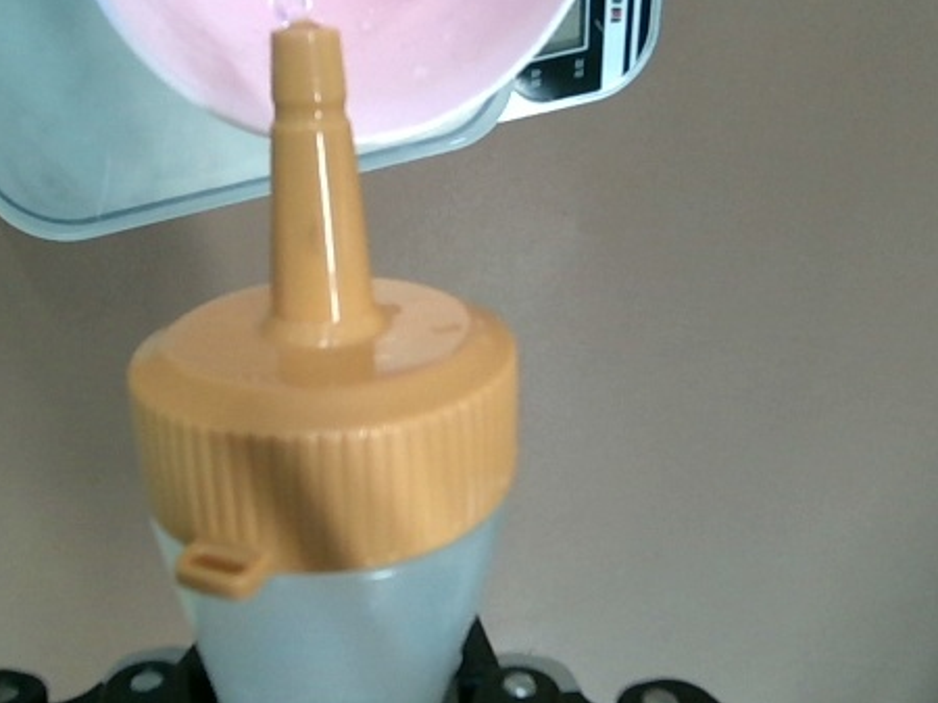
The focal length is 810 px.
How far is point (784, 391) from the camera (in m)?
0.415
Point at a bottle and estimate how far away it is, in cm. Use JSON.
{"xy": [322, 409], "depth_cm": 9.2}
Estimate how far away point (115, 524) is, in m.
0.344
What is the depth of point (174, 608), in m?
0.392
